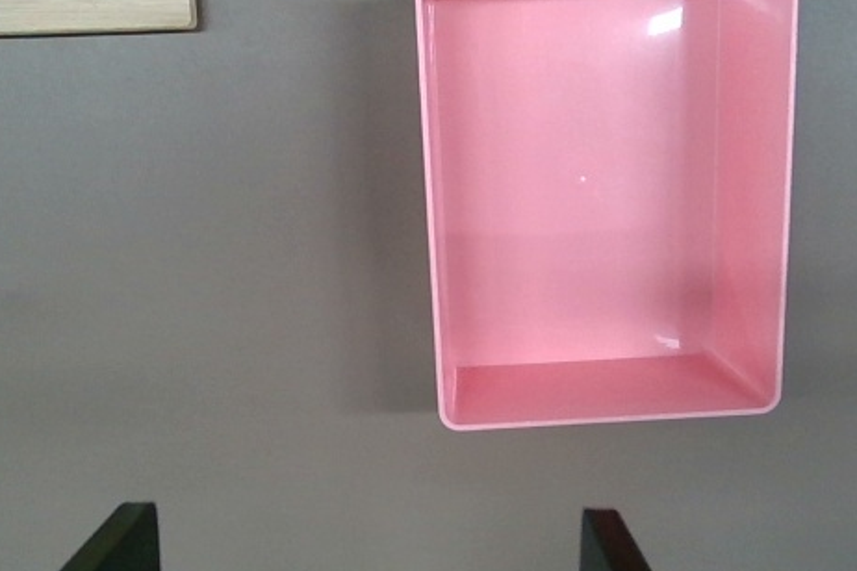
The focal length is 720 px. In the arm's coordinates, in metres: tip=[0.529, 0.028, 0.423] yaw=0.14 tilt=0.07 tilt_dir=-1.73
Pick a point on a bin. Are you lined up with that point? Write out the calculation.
Bin: at (438, 182)
Going straight down, the gripper lands at: (414, 241)
Offset right in the image ≈ 0.019 m
Offset up in the image ≈ 0.051 m
Image right, in the arm's axes = (cos(yaw), sin(yaw)) = (cos(0.14), sin(0.14)) = (0.990, 0.140)
Image up, in the arm's axes = (-sin(yaw), cos(yaw)) = (-0.140, 0.990)
Move = offset right · image right + offset up · image up = 0.019 · (0.990, 0.140) + 0.051 · (-0.140, 0.990) = (0.012, 0.053) m
Goal = tip + move = (0.529, 0.028) + (0.012, 0.053) = (0.541, 0.081) m
Distance to move = √(0.012² + 0.053²) = 0.054 m
Lined up (within 0.02 m)? 0.054 ≥ 0.02, so no
